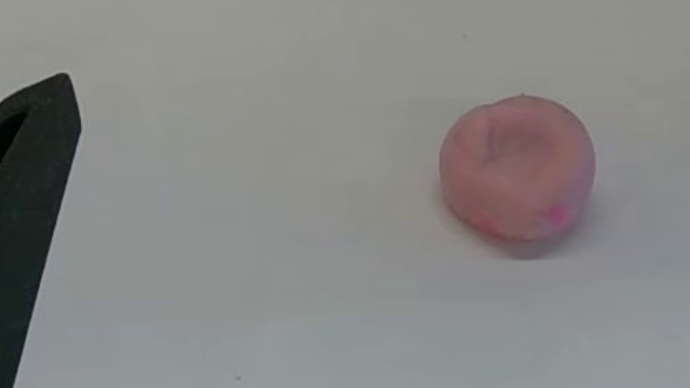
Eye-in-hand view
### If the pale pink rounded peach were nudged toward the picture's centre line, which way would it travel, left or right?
Left

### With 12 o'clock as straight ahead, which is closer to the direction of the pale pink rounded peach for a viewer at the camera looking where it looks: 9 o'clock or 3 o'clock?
3 o'clock

